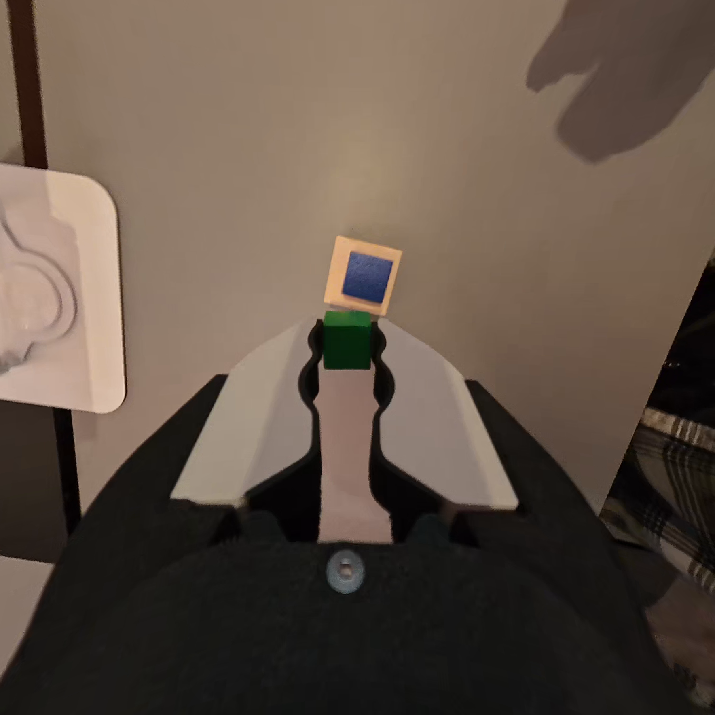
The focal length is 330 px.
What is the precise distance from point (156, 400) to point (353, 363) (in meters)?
0.292

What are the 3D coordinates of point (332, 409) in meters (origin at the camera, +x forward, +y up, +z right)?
(0.336, -0.051, -0.027)

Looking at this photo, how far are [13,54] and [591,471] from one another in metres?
0.643

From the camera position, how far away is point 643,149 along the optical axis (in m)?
0.262

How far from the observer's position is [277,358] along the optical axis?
10.0 centimetres

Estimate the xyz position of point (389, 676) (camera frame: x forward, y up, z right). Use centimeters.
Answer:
(4.1, -3.9, 0.4)

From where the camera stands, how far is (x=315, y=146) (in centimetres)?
26.4

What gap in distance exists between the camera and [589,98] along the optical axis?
25.2cm

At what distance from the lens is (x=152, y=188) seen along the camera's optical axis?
27.4cm

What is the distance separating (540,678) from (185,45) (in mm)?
383

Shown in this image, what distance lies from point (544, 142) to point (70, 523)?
2.082 ft

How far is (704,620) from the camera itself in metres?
1.443

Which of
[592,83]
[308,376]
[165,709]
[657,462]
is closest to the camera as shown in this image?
[165,709]

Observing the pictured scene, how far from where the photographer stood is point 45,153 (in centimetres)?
26.7

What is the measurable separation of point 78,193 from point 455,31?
1.104 ft

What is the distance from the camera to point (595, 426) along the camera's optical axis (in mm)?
336

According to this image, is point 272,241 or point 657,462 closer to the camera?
point 272,241

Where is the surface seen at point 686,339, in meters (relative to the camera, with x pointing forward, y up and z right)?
(0.346, 0.020, 0.338)

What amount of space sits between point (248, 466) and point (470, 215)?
28.2 cm

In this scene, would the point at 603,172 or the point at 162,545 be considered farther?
the point at 603,172

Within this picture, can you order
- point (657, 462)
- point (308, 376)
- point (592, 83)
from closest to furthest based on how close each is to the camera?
1. point (308, 376)
2. point (592, 83)
3. point (657, 462)

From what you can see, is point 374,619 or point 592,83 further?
point 592,83

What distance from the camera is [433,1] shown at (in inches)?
9.21
